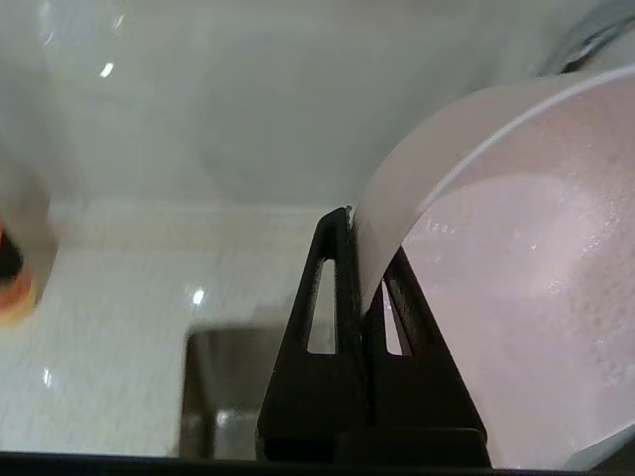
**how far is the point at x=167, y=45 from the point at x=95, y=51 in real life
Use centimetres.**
5.3 centimetres

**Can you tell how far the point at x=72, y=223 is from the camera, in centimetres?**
43.4 centimetres

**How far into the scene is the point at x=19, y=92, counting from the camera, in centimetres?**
33.2 centimetres

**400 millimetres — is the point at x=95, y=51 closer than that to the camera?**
yep

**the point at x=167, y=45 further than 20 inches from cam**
nope

